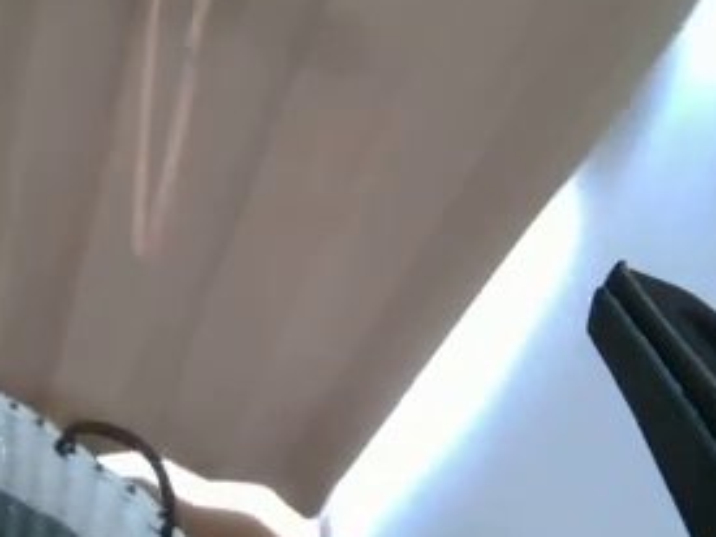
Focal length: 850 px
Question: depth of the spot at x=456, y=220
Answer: 1016 millimeters.

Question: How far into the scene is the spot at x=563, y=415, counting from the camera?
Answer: 895 millimeters.

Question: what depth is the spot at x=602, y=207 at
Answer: 921 millimeters.

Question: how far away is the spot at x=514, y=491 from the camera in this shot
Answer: 923 millimeters.

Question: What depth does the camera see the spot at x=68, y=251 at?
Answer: 1021 millimeters.

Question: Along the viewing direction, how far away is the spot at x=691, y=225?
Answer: 821 millimeters.

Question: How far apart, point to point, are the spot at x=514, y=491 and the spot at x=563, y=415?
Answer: 101 millimeters.

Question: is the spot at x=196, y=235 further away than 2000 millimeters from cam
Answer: No.

